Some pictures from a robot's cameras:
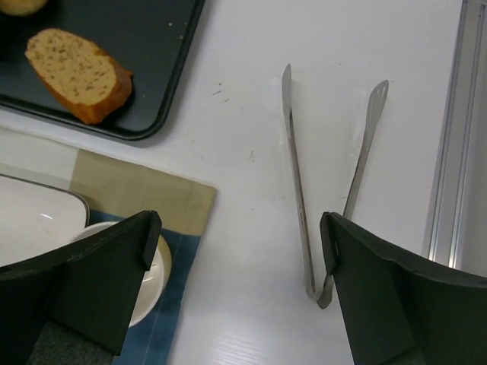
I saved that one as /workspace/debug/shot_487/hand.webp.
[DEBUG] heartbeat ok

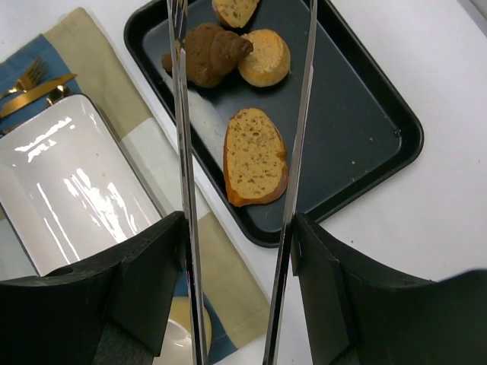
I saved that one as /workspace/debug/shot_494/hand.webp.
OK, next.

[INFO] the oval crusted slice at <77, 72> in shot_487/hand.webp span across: 7.3 cm.
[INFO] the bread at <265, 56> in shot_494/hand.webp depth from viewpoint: 33.9 cm.
